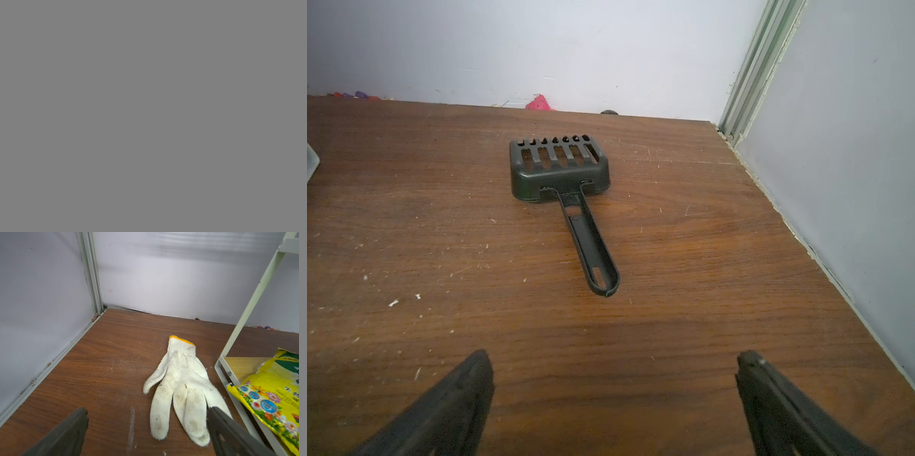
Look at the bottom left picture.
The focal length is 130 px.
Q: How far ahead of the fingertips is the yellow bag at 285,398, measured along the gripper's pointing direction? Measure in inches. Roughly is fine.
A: 2 inches
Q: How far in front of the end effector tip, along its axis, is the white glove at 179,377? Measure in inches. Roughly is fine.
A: 4 inches
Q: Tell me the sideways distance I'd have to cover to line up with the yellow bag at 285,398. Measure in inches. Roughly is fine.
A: 7 inches right
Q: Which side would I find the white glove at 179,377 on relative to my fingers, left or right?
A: right
